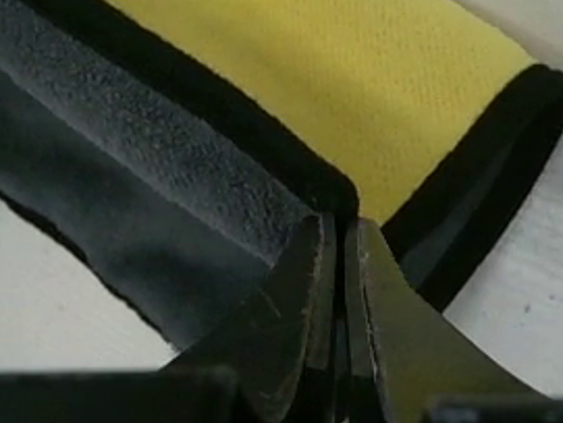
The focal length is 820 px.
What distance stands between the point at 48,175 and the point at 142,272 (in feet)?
0.160

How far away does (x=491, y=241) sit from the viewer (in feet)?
0.760

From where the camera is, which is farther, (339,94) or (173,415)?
(339,94)

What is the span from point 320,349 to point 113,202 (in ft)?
0.639

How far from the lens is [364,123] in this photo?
0.623 feet

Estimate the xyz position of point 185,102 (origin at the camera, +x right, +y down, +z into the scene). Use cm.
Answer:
(-1.9, -2.2, 16.1)

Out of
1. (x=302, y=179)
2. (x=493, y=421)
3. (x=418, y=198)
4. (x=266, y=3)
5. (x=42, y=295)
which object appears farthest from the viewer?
(x=42, y=295)

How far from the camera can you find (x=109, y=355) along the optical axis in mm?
320

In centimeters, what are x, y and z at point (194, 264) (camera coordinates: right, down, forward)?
(-2.7, 1.6, 26.4)

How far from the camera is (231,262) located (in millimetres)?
253

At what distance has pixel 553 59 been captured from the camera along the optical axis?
8.52 inches

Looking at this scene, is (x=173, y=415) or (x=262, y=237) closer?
(x=173, y=415)

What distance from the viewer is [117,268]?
0.951 ft

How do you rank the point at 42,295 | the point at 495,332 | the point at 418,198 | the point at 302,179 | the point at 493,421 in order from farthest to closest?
the point at 42,295 → the point at 495,332 → the point at 418,198 → the point at 302,179 → the point at 493,421

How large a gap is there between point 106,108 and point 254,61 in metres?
0.042

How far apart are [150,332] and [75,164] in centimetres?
6.9

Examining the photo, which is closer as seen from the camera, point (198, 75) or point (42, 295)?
point (198, 75)

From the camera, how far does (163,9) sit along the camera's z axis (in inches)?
8.31

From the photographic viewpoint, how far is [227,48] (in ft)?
0.671

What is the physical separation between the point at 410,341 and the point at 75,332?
0.254m

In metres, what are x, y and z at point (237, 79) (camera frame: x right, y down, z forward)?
(-0.011, -0.033, 0.203)

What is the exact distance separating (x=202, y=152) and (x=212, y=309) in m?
0.110

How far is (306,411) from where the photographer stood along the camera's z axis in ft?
0.241
